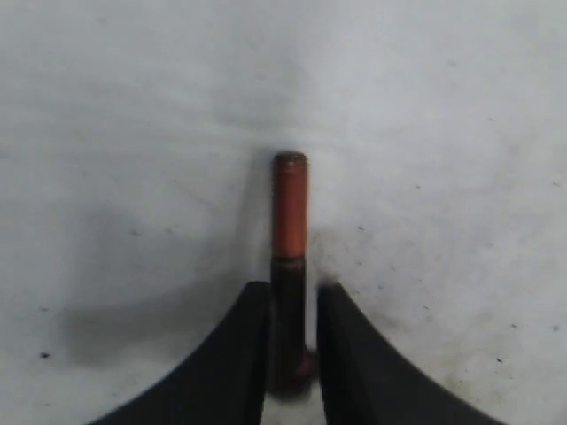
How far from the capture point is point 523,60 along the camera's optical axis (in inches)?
4.42

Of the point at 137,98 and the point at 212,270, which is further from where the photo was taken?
the point at 212,270

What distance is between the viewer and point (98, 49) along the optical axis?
3.49 inches

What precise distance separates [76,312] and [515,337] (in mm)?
152

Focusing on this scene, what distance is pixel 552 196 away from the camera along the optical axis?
13.7cm

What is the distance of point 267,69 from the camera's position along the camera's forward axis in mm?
98

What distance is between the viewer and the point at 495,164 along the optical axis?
126 mm

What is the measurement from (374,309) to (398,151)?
55mm

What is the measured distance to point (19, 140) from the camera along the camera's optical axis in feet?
0.305

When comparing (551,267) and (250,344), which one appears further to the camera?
(551,267)

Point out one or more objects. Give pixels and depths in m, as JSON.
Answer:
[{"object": "white cloth", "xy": [116, 133], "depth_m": 0.097}]

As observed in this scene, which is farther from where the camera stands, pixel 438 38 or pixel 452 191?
pixel 452 191

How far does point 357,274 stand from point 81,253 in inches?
3.02

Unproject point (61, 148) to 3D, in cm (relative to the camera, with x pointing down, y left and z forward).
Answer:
(-1.0, 4.8, 9.6)

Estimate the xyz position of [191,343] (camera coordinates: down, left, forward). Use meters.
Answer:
(0.044, 0.027, 0.130)

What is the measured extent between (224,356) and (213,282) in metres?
0.043

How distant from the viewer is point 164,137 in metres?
0.100

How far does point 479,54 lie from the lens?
109mm
